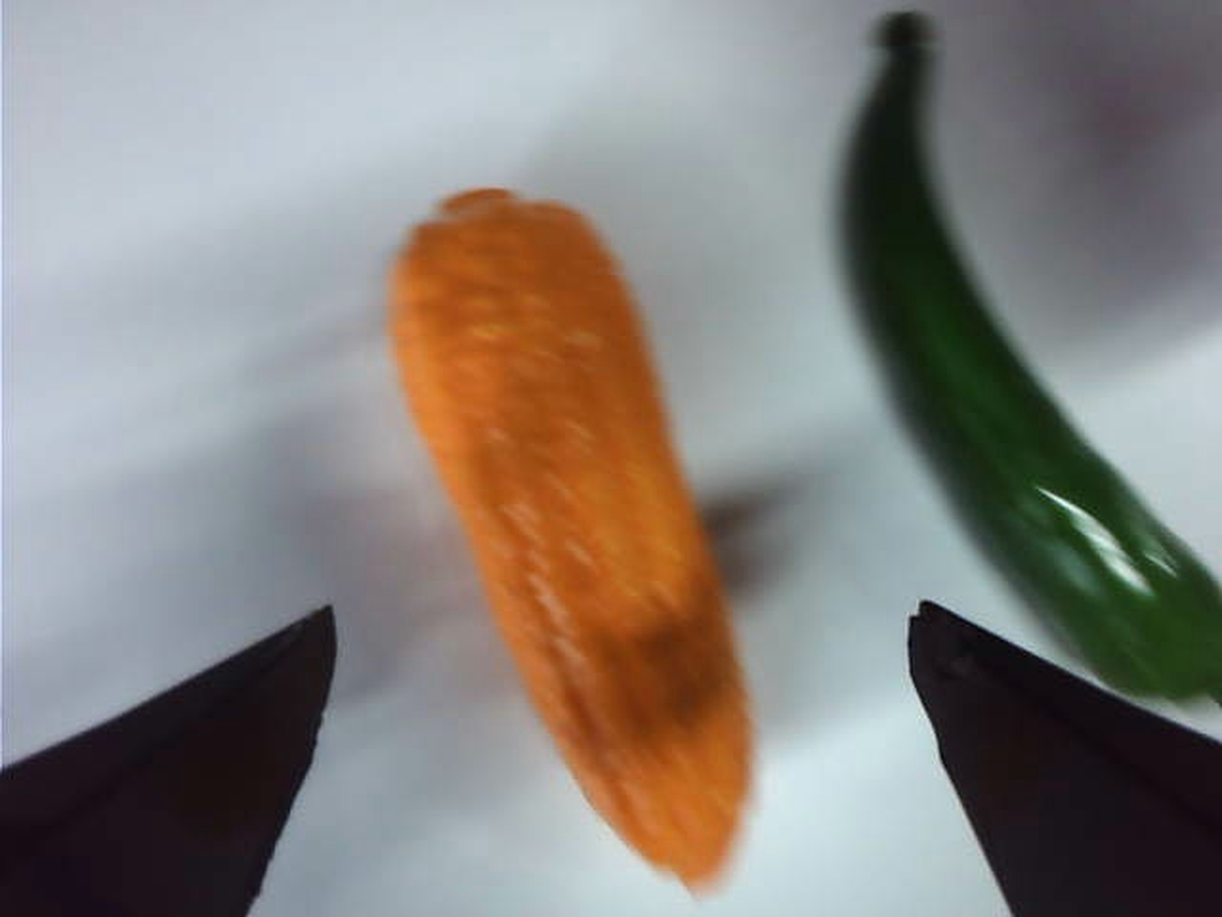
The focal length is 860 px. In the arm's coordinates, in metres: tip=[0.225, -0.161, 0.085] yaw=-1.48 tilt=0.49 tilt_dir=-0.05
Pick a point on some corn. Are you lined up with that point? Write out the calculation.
Corn: at (575, 518)
Going straight down, the gripper lands at: (620, 629)
Gap right in the picture: about -0.007 m
Gap up in the picture: about 0.019 m
Picture right, in the arm's axes = (cos(yaw), sin(yaw)) = (cos(-1.48), sin(-1.48)) = (0.091, -0.996)
Picture up, in the arm's axes = (-sin(yaw), cos(yaw)) = (0.996, 0.091)
Move = gap right * picture right + gap up * picture up = -0.007 * (0.091, -0.996) + 0.019 * (0.996, 0.091) = (0.018, 0.009) m
Goal = tip + move = (0.225, -0.161) + (0.018, 0.009) = (0.243, -0.152) m
Distance to move = sqrt(0.018^2 + 0.009^2) = 0.02012 m
Lined up (within 0.02 m)? 0.02012 >= 0.02, so no
